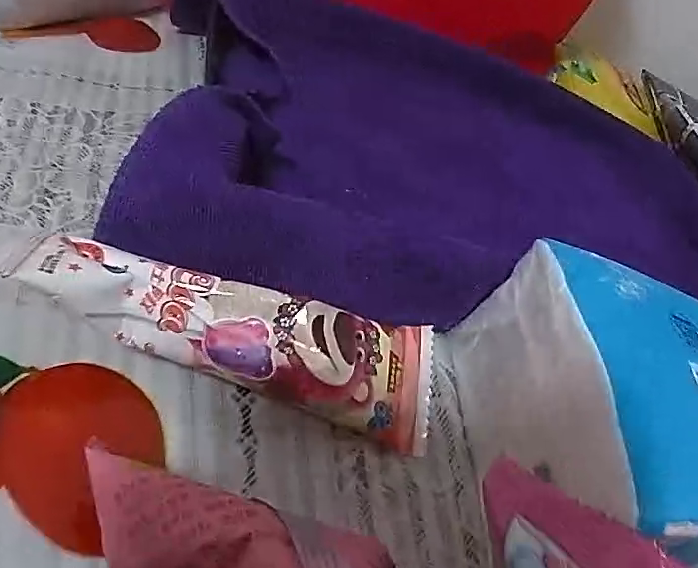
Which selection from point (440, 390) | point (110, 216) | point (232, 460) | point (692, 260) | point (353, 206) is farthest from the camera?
point (692, 260)

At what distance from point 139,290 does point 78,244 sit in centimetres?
2.6

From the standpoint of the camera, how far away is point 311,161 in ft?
0.800

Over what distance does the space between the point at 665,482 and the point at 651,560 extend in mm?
23

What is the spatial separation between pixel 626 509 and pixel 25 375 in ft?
0.482

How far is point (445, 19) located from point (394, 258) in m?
0.228

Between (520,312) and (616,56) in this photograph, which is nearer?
(520,312)

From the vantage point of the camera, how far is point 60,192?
7.34 inches

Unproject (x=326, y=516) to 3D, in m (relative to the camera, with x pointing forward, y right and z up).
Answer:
(0.144, -0.005, -0.058)

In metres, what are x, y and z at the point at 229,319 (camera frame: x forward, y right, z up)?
(0.147, -0.029, -0.008)

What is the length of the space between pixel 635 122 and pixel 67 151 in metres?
0.389

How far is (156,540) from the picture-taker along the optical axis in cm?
9.2

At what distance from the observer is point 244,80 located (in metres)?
0.244

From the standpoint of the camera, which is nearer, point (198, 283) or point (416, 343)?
point (198, 283)

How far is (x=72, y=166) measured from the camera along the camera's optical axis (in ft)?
0.648

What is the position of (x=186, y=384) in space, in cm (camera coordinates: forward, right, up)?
(15.4, -4.3, -2.6)

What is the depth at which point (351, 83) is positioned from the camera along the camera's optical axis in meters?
0.311

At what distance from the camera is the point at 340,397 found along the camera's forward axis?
0.154 meters

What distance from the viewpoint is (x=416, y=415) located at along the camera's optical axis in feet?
0.550

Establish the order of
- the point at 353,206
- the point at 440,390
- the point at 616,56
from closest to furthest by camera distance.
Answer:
the point at 440,390 → the point at 353,206 → the point at 616,56

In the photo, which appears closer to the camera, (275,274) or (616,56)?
(275,274)

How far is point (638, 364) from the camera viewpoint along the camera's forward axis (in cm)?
14.1

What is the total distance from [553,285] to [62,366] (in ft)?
0.430
